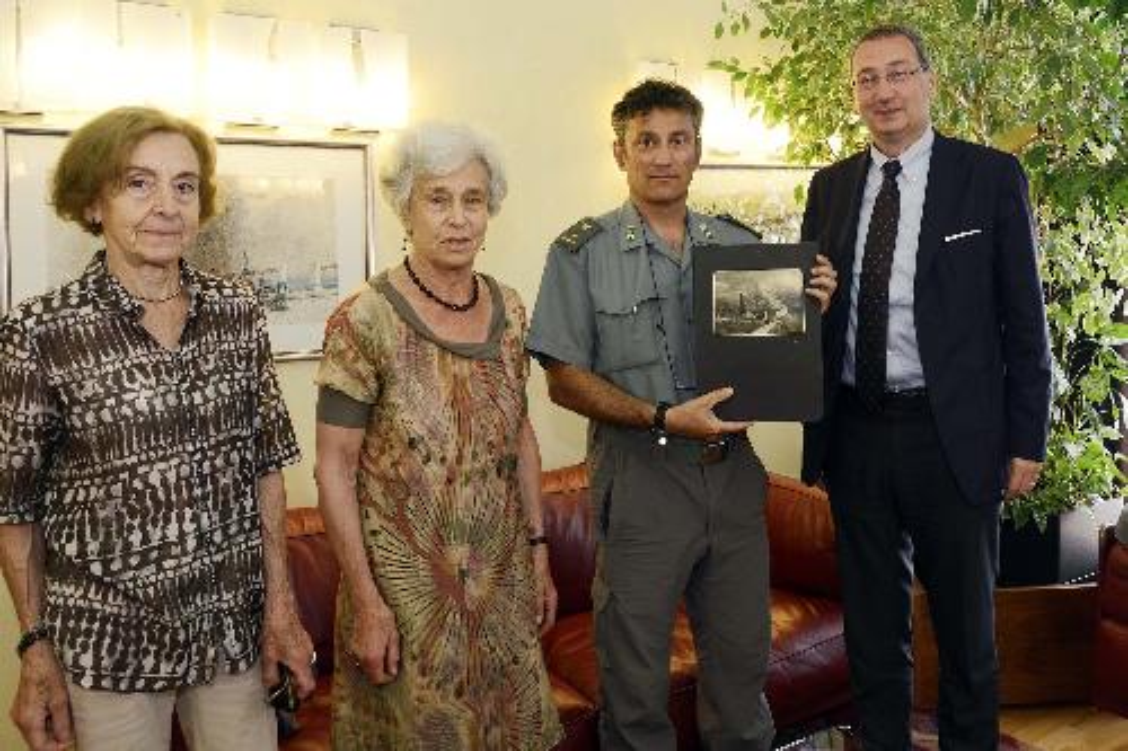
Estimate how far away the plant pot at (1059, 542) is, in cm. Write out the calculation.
Endpoints: (1000, 534), (1120, 511)
Real size: about 37.6 cm
Size in pixels = sqrt((1120 - 1000)^2 + (534 - 511)^2) = 122 px
Focal length: about 1020 px
Distance from the camera = focal length * real size / size in pixels = 1020 * 37.6 / 122 = 314.4 cm
